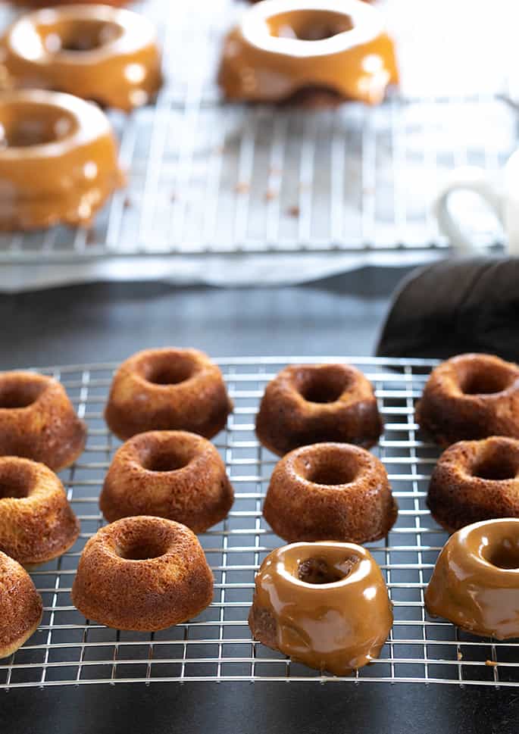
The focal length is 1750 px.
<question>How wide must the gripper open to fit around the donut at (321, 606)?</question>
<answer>6.1 cm.</answer>
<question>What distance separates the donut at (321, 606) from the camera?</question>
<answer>74.3 cm.</answer>
